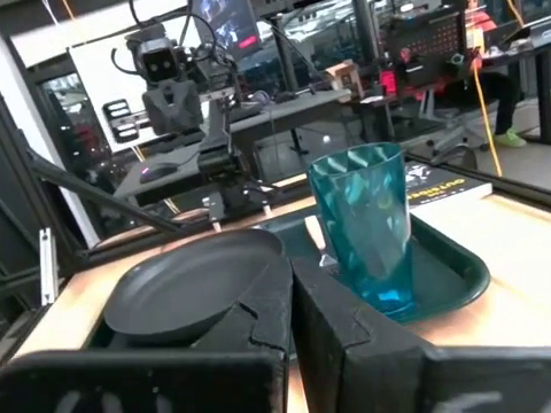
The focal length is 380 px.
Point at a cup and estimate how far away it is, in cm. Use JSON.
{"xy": [358, 176], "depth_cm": 30.8}
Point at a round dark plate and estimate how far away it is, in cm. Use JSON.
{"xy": [175, 294], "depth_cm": 53.5}
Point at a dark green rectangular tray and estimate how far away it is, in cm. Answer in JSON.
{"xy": [450, 270], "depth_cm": 41.0}
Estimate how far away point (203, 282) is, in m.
0.544
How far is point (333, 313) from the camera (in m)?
0.071
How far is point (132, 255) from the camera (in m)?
0.761
